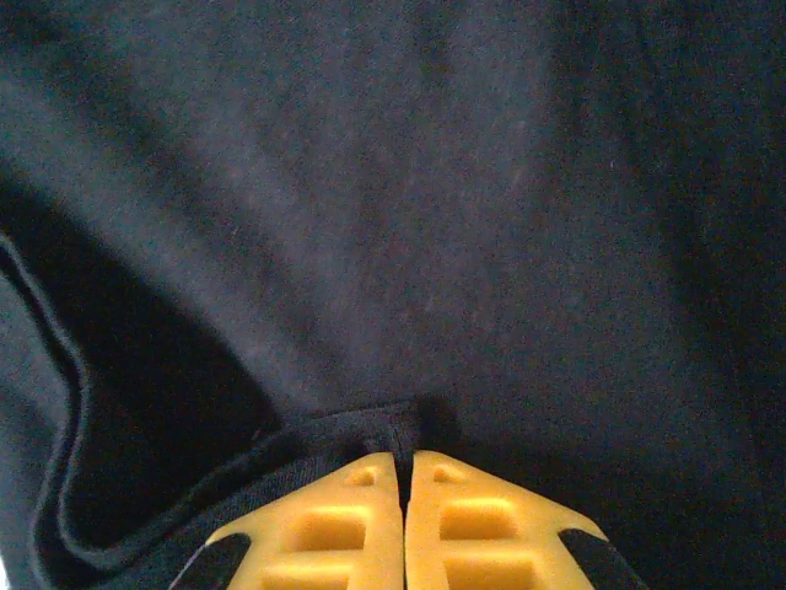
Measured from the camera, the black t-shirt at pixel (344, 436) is 10 centimetres away.
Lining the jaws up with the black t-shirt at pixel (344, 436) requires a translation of 1 centimetre left and 0 centimetres up.
